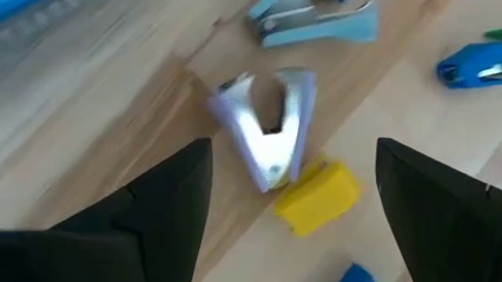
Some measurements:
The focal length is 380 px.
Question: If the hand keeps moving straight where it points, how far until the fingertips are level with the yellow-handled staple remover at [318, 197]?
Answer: 4.6 cm

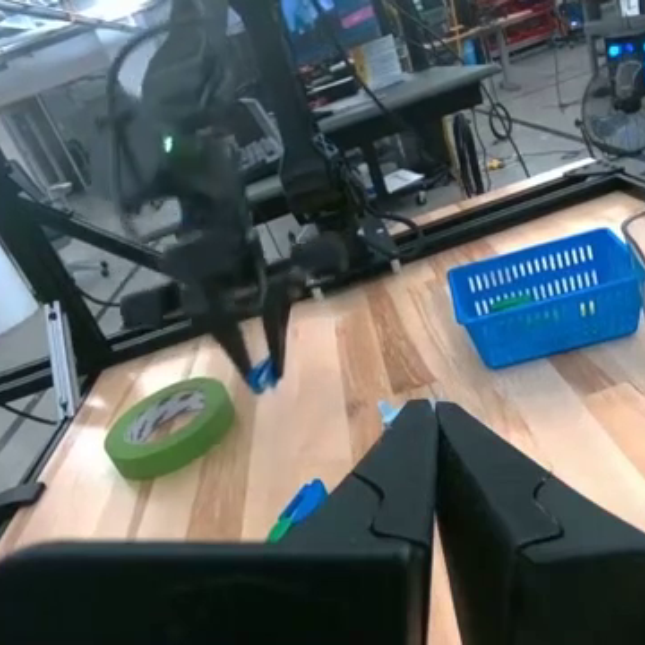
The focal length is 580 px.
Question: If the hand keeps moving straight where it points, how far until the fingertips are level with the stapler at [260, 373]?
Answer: 34.4 cm

